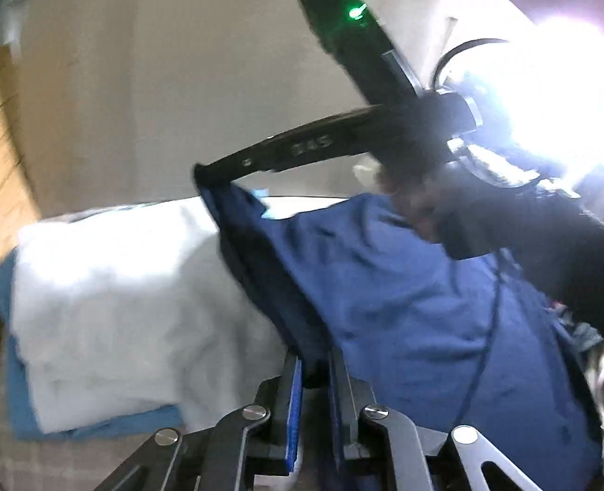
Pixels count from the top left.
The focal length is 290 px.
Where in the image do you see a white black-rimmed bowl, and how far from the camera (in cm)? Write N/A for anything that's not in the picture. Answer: N/A
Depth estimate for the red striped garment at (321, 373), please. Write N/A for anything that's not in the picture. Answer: N/A
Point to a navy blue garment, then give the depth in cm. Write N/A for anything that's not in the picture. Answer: (414, 319), 30.7 cm
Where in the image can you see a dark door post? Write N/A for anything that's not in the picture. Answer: N/A
